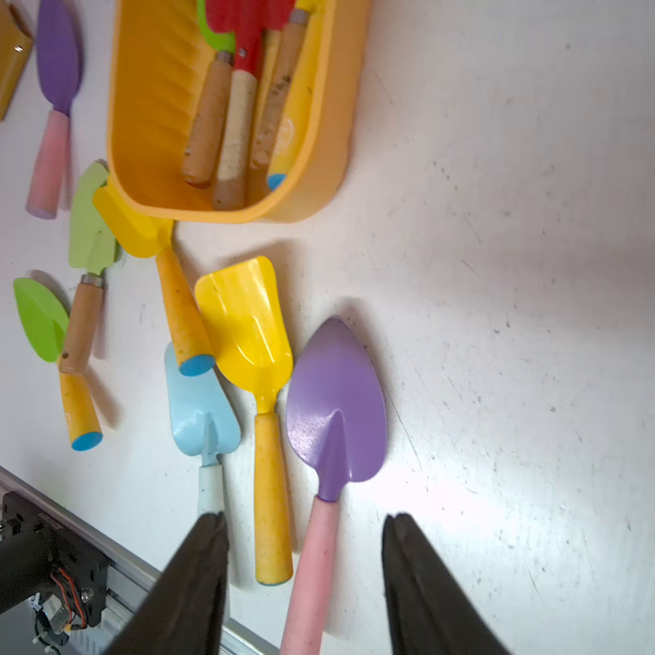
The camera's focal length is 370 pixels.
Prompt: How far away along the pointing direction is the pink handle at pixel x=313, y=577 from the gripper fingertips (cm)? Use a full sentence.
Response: The remaining forward travel before the fingers are even with the pink handle at pixel x=313, y=577 is 8.2 cm.

